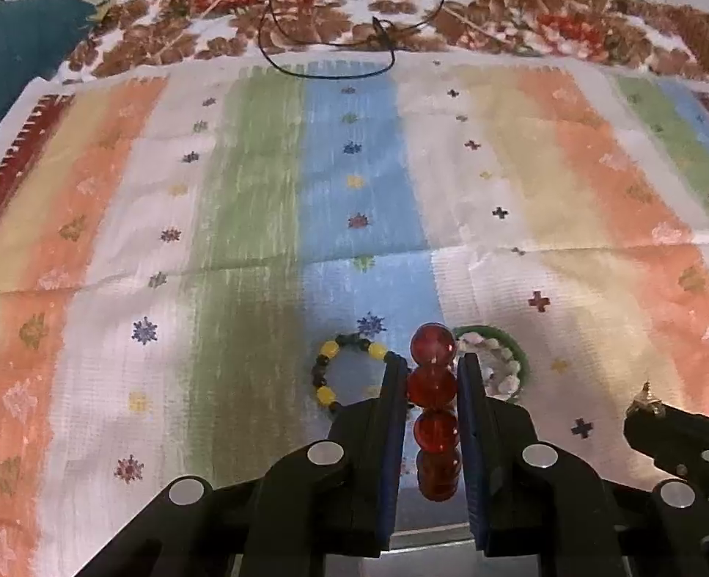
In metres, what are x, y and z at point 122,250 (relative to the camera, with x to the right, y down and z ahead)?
(-0.234, -0.033, 0.407)

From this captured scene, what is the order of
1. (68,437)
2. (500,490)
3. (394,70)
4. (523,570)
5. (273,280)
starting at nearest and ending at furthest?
(500,490) < (523,570) < (68,437) < (273,280) < (394,70)

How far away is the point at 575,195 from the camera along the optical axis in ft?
1.46

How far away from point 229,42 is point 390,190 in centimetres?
45.8

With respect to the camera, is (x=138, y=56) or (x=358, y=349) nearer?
(x=358, y=349)

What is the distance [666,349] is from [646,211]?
18.9 cm

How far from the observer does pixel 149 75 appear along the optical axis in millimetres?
616

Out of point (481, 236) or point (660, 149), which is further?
point (660, 149)

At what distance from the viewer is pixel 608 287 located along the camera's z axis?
0.37m

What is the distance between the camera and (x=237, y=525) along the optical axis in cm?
6.9

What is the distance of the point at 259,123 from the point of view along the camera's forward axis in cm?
52.7

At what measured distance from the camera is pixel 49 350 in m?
0.34

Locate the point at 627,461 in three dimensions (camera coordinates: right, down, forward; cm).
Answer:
(19.7, 13.4, 27.3)

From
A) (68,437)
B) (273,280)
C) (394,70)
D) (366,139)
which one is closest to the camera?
(68,437)

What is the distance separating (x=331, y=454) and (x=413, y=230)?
354mm

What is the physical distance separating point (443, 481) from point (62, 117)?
0.73 metres

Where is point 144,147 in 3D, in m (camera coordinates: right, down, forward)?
(-0.270, -0.168, 0.506)

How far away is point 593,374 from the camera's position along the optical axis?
0.32 meters

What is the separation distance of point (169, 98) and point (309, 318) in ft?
1.41

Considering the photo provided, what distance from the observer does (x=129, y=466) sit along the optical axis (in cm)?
28.1

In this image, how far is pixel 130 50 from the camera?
661mm

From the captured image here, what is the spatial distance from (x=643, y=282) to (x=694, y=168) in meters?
0.29

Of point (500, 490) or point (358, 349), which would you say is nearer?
point (500, 490)
